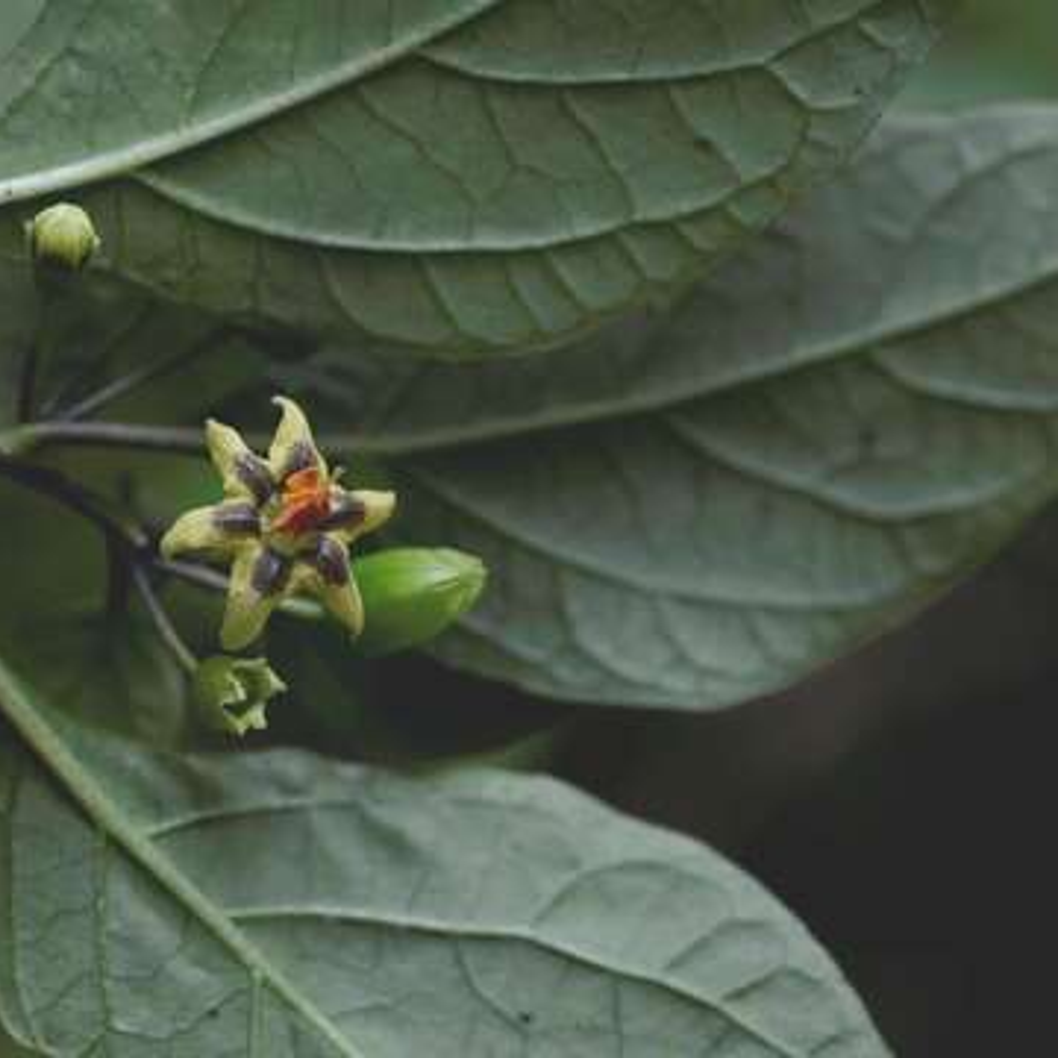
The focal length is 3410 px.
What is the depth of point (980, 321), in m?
0.262
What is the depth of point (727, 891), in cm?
24.6
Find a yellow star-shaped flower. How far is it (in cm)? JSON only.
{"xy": [280, 527], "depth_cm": 23.2}
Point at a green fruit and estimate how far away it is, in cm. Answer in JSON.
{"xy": [415, 595], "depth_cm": 23.9}
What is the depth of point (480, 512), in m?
0.264
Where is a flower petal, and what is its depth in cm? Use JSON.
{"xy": [254, 595], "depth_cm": 23.2}
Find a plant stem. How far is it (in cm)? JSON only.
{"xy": [163, 618], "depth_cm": 24.6}
